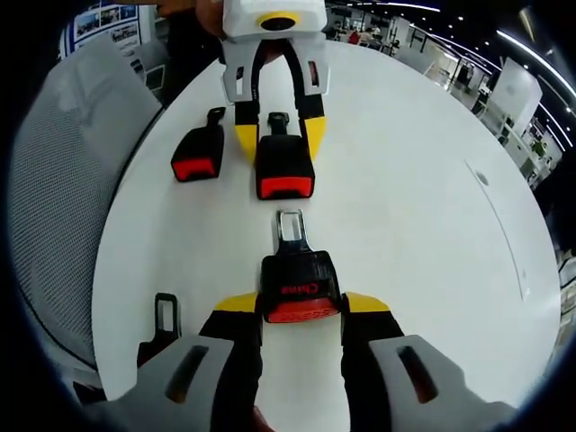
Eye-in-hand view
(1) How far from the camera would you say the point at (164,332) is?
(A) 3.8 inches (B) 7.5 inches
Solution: (A) 3.8 inches
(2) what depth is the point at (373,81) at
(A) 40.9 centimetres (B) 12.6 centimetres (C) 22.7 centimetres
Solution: (A) 40.9 centimetres
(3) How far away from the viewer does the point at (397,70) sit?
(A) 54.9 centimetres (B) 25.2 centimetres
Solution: (A) 54.9 centimetres
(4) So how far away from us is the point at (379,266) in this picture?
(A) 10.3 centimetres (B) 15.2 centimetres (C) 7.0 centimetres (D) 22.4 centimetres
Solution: (B) 15.2 centimetres
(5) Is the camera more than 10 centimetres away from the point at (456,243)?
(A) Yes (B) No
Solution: (A) Yes
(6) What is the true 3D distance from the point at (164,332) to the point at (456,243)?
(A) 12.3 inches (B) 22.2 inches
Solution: (A) 12.3 inches
